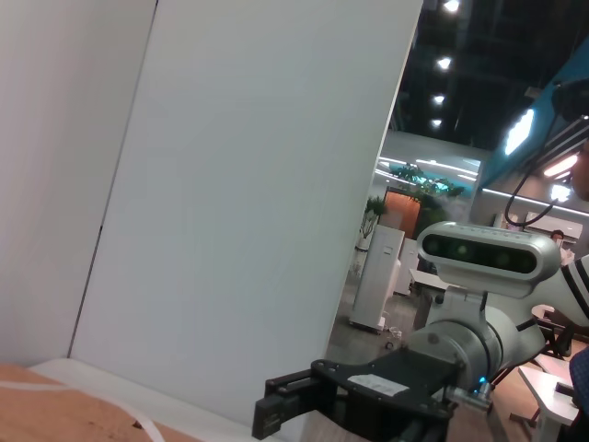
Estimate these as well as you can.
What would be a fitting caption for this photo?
A robot arm with a black gripper and a mounted camera reaches in beside plain white panels in a large indoor space.

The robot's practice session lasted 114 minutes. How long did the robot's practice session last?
114 minutes

Are the camera and pixel (359, 206) less than 180 centimetres apart? Reply YES or NO.
YES

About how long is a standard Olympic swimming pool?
50 metres

What is the distance between the camera and the point at (56, 413)? [cm]
around 45.2 centimetres

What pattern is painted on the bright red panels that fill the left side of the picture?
The panels are plain white, not red, and have no pattern.

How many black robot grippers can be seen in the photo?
There is one black gripper.

So which is further, pixel (503, 137) or pixel (287, 355)?
pixel (503, 137)

Pixel (366, 77) vs pixel (551, 69): is the first one nearer the camera? Reply YES or NO.
YES

